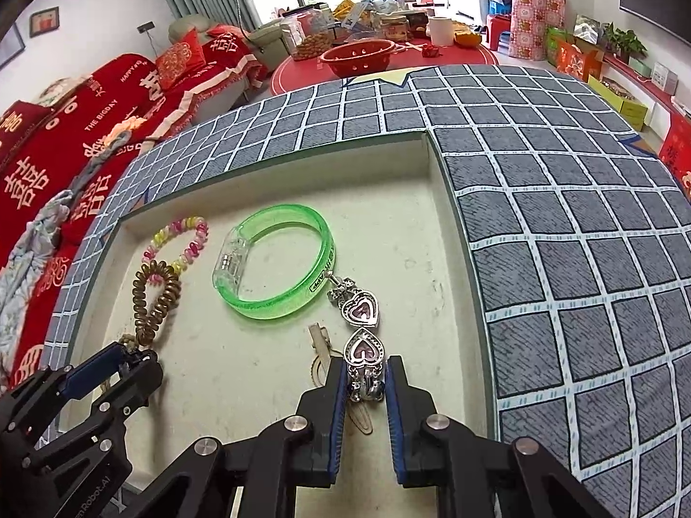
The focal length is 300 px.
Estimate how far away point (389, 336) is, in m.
0.139
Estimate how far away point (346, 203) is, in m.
0.187
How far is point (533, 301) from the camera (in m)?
0.131
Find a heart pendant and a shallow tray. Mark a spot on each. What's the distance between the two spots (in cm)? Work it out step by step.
Heart pendant: at (361, 310), depth ≈ 14.2 cm
Shallow tray: at (236, 373), depth ≈ 14.4 cm
Gap in the image plane ≈ 7.6 cm
Depth gap = 14.4 - 14.2 = 0.2 cm
Total distance = √(gap in the image plane² + depth gap²) = √(7.6² + 0.2²) = 7.6 cm
